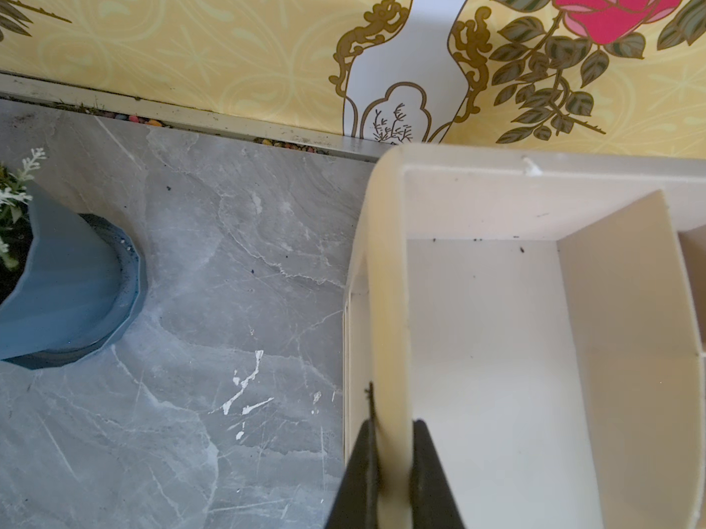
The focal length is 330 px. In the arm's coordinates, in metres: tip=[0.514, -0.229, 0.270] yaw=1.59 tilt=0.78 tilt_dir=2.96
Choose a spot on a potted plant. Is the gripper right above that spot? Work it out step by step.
Potted plant: at (27, 277)
Going straight down, the gripper lands at: (388, 439)
Error right in the image ≈ -0.200 m
Error up in the image ≈ 0.067 m
Image right, in the arm's axes = (cos(yaw), sin(yaw)) = (cos(1.59), sin(1.59)) = (-0.019, 1.000)
Image up, in the arm's axes = (-sin(yaw), cos(yaw)) = (-1.000, -0.019)
Move = error right × image right + error up × image up = -0.200 × (-0.019, 1.000) + 0.067 × (-1.000, -0.019) = (-0.063, -0.201) m
New position = tip + move = (0.514, -0.229) + (-0.063, -0.201) = (0.451, -0.430) m
Length of the move = √((-0.063)² + (-0.201)²) = 0.211 m
Lined up (within 0.02 m)? 0.211 ≥ 0.02, so no
